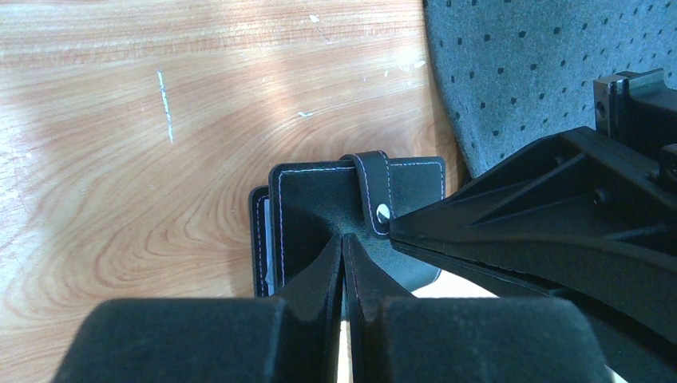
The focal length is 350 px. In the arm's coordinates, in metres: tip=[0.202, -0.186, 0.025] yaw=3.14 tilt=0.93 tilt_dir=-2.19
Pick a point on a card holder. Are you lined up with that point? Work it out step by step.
Card holder: pixel (322, 199)
Where the gripper would land if it went straight down: (316, 227)
Gap right in the picture ~ -0.009 m
Gap up in the picture ~ 0.017 m
Picture right, in the arm's axes = (cos(yaw), sin(yaw)) = (cos(3.14), sin(3.14)) = (-1.000, 0.002)
Picture up, in the arm's axes = (-sin(yaw), cos(yaw)) = (-0.002, -1.000)
Move = gap right * picture right + gap up * picture up = -0.009 * (-1.000, 0.002) + 0.017 * (-0.002, -1.000) = (0.009, -0.017) m
Goal = tip + move = (0.202, -0.186) + (0.009, -0.017) = (0.211, -0.203) m
Length of the move = sqrt(0.009**2 + (-0.017)**2) = 0.019 m
Lined up (within 0.02 m)? 0.019 < 0.02, so yes
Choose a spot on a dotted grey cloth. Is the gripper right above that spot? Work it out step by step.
Dotted grey cloth: pixel (523, 52)
Where the gripper would land if it went straight down: (316, 227)
Gap right in the picture ~ 0.138 m
Gap up in the picture ~ 0.097 m
Picture right, in the arm's axes = (cos(yaw), sin(yaw)) = (cos(3.14), sin(3.14)) = (-1.000, 0.002)
Picture up, in the arm's axes = (-sin(yaw), cos(yaw)) = (-0.002, -1.000)
Move = gap right * picture right + gap up * picture up = 0.138 * (-1.000, 0.002) + 0.097 * (-0.002, -1.000) = (-0.138, -0.097) m
Goal = tip + move = (0.202, -0.186) + (-0.138, -0.097) = (0.064, -0.283) m
Length of the move = sqrt((-0.138)**2 + (-0.097)**2) = 0.169 m
Lined up (within 0.02 m)? 0.169 >= 0.02, so no
